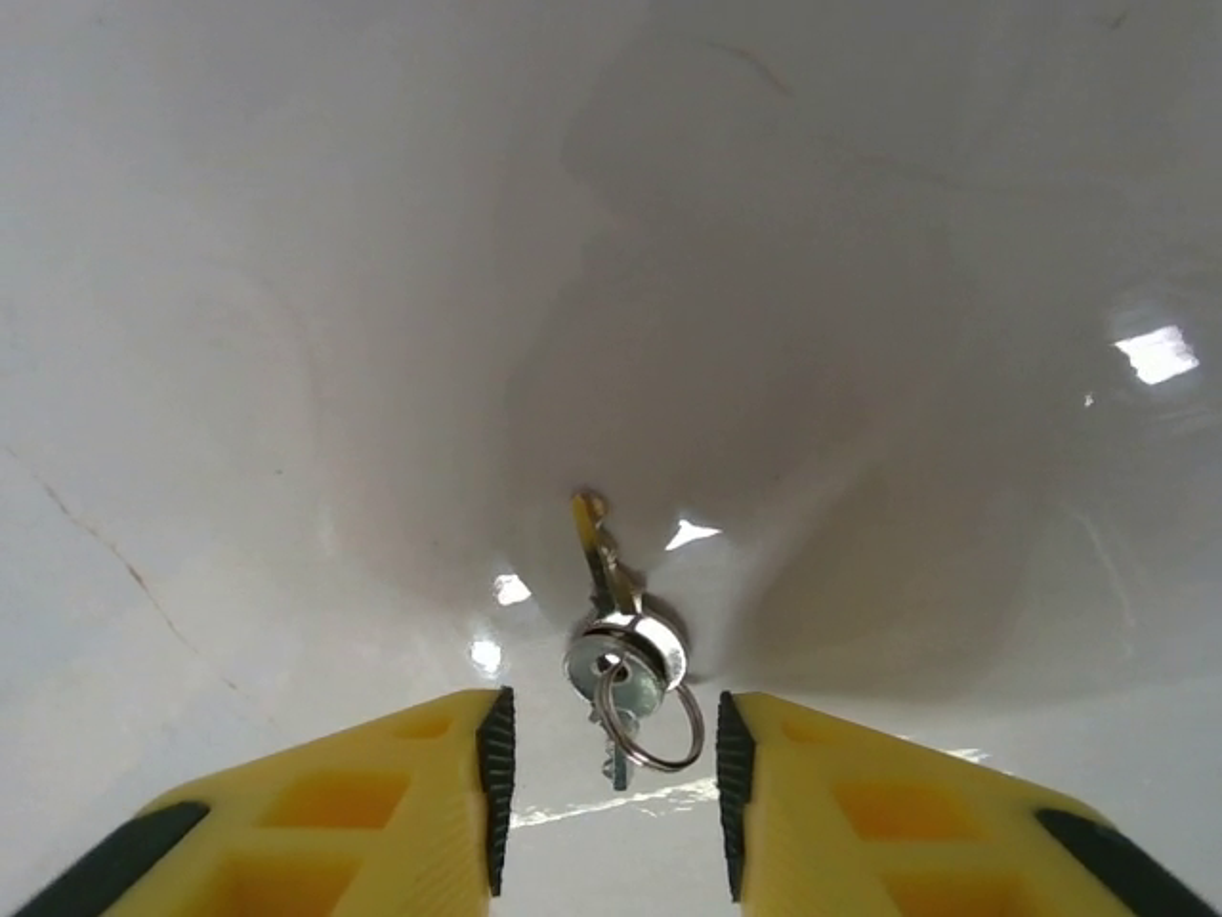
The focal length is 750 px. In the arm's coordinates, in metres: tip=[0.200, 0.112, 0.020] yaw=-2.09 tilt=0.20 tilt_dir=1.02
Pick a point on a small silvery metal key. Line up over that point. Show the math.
Small silvery metal key: at (625, 660)
Where the gripper would land: (627, 690)
Gap right in the picture ≈ 0.000 m
Gap up in the picture ≈ 0.006 m
Picture right, in the arm's axes = (cos(yaw), sin(yaw)) = (cos(-2.09), sin(-2.09)) = (-0.496, -0.868)
Picture up, in the arm's axes = (-sin(yaw), cos(yaw)) = (0.868, -0.496)
Move = gap right · picture right + gap up · picture up = 0.000 · (-0.496, -0.868) + 0.006 · (0.868, -0.496) = (0.005, -0.003) m
Goal = tip + move = (0.200, 0.112) + (0.005, -0.003) = (0.205, 0.109) m
Length of the move = √(0.005² + (-0.003)²) = 0.006 m
Already lined up (within 0.02 m)? 0.006 < 0.02, so yes
